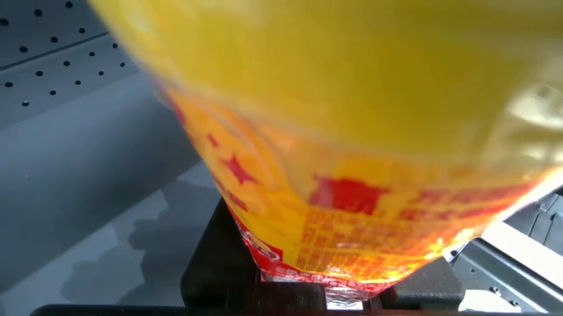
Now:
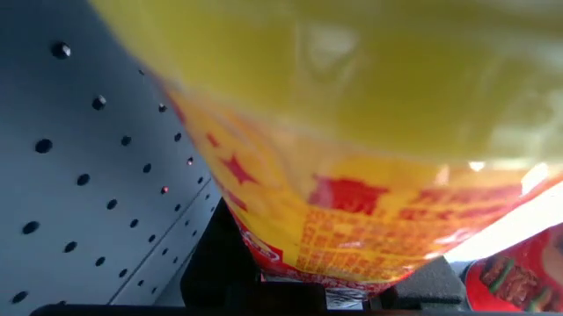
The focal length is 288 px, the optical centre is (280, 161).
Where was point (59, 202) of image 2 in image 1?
out of view
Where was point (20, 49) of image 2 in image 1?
out of view
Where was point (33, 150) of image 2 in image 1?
out of view
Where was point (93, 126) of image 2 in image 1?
out of view
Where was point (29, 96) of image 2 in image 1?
out of view
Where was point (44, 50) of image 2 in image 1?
out of view
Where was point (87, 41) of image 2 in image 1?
out of view
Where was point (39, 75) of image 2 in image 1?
out of view
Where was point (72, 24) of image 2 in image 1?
out of view
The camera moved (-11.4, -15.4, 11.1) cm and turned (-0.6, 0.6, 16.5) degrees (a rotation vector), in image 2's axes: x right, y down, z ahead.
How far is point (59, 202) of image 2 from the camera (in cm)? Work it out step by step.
Match in image 1: out of view, so can't triangulate
Depth ≈ 11.4 cm
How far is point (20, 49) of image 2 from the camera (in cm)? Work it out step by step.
Match in image 1: out of view, so can't triangulate
Depth ≈ 8.3 cm
